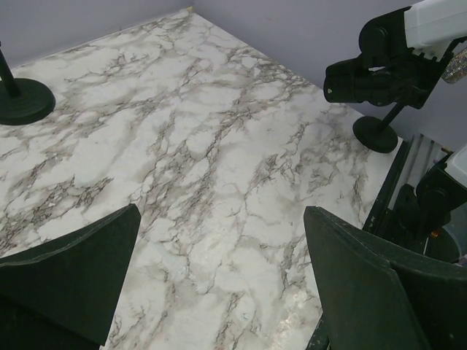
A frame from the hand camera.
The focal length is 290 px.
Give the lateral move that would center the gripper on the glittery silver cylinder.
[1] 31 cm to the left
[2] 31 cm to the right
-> [2]
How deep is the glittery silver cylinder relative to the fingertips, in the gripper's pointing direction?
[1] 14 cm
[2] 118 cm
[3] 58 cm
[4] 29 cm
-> [4]
